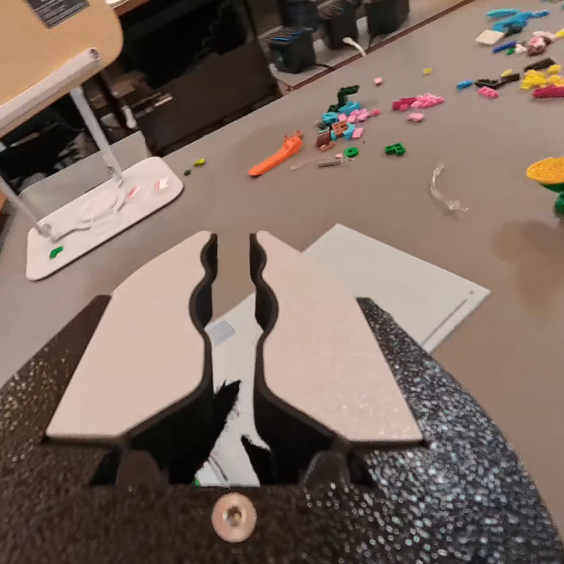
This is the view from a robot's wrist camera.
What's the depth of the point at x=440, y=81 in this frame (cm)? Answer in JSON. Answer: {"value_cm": 44.8}
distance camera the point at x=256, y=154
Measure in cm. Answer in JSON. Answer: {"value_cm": 46.0}
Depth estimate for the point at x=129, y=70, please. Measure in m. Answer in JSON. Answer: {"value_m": 1.687}
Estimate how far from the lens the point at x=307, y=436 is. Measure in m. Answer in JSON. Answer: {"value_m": 0.070}
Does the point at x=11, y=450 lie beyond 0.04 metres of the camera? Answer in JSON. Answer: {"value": true}
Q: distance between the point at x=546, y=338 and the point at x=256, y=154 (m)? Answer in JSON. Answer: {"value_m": 0.352}
